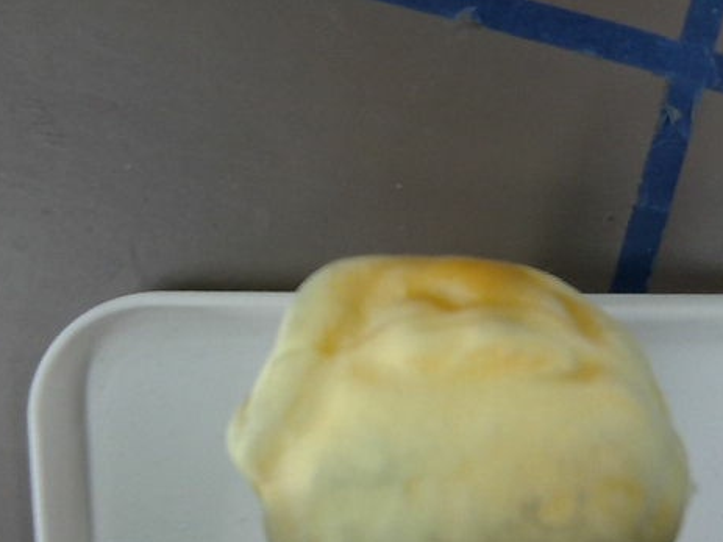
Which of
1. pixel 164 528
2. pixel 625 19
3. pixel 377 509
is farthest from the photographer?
pixel 164 528

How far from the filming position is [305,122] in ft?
0.63

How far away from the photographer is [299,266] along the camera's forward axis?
0.648ft

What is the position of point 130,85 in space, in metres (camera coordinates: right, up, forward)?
(-0.061, 0.049, 0.190)

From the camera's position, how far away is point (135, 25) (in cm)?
18.8

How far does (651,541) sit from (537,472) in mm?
21

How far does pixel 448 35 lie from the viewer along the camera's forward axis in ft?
0.61

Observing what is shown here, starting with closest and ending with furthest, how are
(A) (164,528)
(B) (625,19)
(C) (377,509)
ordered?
(C) (377,509)
(B) (625,19)
(A) (164,528)

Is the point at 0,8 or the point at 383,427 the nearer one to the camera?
the point at 383,427

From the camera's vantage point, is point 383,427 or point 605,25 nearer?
point 383,427

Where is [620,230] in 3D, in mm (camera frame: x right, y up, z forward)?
(71, 11, 195)

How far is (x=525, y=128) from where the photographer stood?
0.626 ft

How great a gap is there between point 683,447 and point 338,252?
106 millimetres

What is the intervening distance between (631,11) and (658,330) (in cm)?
8.6

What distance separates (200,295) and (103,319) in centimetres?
2.7

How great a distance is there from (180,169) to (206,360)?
5.2 centimetres

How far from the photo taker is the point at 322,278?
12.9cm

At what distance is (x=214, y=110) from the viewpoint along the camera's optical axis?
0.19 meters

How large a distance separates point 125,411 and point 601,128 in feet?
0.49

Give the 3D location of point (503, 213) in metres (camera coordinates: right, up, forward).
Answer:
(0.039, 0.016, 0.194)

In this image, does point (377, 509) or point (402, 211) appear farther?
point (402, 211)

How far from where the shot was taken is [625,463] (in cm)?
10.6

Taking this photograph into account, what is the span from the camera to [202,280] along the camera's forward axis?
0.651ft
